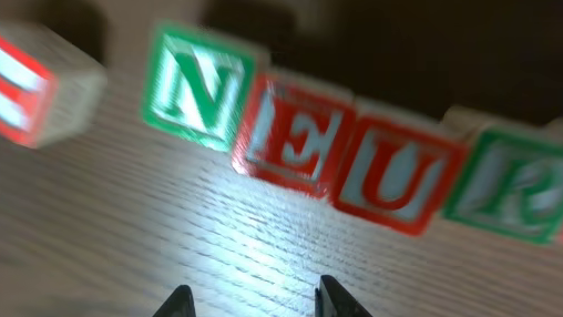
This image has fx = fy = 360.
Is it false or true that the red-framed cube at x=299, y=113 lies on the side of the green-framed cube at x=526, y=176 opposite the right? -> True
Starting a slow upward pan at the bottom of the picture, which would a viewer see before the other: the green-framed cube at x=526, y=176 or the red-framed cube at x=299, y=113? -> The green-framed cube
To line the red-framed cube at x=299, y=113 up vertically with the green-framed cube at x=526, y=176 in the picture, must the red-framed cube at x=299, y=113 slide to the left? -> No
